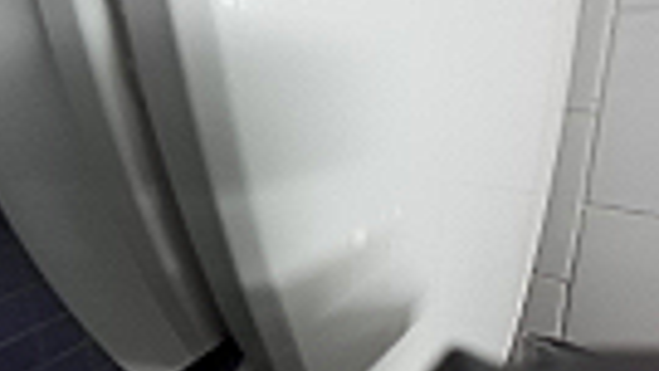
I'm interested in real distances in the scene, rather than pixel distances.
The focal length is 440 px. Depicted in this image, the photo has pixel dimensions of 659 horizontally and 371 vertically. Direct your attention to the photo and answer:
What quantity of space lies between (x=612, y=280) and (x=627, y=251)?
0.097ft

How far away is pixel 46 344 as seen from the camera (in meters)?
0.50

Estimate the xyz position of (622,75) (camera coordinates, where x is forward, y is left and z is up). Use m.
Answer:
(0.370, -0.240, 0.090)

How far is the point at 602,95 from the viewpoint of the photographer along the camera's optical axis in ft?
1.24

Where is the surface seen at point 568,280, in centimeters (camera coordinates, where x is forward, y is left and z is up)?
(41.7, -22.2, -8.8)

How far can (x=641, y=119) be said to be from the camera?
0.37 m

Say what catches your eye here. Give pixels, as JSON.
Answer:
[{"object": "lid", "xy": [392, 139]}]

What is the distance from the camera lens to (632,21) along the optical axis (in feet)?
1.19

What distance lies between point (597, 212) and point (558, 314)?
10.6 cm

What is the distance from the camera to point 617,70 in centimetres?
37.1

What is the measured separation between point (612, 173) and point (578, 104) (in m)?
0.07

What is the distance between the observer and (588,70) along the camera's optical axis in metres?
0.39

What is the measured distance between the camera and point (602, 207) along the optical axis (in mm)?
391

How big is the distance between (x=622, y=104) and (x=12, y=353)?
66.0 centimetres

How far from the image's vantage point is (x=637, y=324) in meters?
0.39
